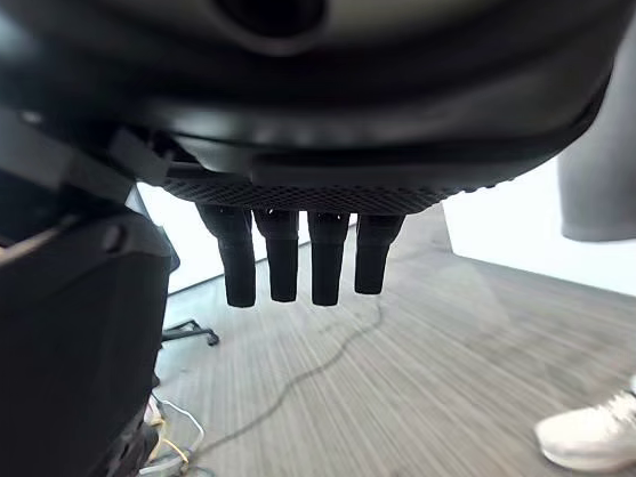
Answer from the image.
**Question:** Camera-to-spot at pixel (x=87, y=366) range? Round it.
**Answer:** It's roughly 3 in from the lens.

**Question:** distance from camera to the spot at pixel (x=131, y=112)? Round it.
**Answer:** Close to 2 in.

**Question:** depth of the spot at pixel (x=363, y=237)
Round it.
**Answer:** It's about 6 in away.

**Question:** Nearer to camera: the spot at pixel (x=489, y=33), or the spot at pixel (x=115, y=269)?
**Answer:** Pretty sure it's the spot at pixel (x=489, y=33).

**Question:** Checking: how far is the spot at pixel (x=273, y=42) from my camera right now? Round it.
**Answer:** Looks like 2 in.

